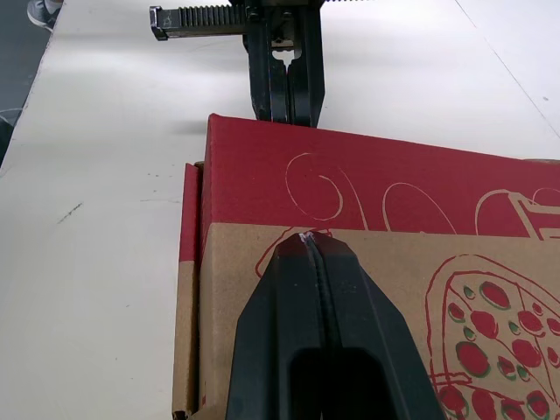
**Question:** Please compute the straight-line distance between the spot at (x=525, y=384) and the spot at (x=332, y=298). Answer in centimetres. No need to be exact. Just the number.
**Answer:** 8

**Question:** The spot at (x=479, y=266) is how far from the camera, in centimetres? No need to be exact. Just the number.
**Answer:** 12

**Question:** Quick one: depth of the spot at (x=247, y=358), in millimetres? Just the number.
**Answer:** 60

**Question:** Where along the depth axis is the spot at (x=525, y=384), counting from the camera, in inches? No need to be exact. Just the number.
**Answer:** 4

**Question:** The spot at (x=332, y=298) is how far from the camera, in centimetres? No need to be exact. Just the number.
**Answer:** 7

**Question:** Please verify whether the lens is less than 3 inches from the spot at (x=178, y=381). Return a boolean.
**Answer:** false

